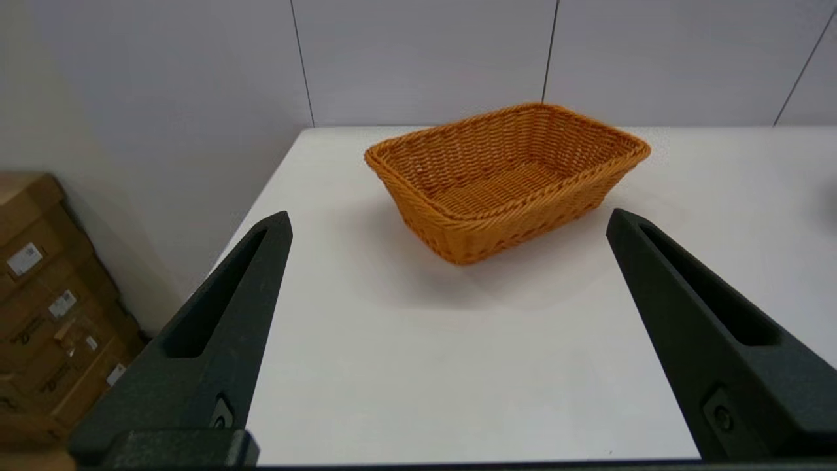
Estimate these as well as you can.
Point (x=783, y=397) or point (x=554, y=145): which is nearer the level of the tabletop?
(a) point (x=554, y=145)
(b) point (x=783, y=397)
a
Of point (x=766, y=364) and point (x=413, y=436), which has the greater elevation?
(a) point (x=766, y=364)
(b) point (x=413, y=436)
a
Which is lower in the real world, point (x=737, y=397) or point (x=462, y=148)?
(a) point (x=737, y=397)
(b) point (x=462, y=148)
b
